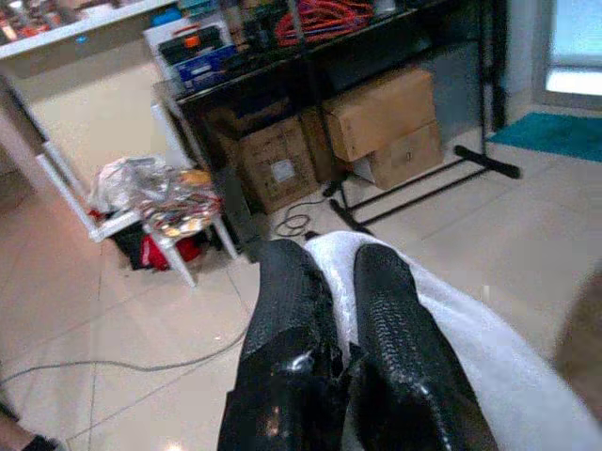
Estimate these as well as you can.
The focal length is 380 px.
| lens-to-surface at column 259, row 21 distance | 55.8 inches. |
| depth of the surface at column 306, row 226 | 62.8 inches. |
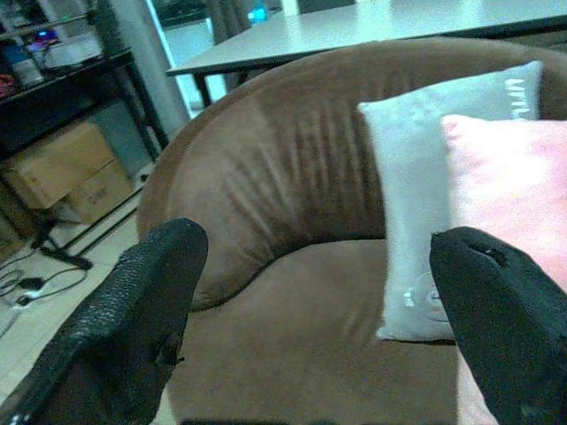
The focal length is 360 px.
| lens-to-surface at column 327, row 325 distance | 23.6 inches. |
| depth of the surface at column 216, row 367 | 23.2 inches. |
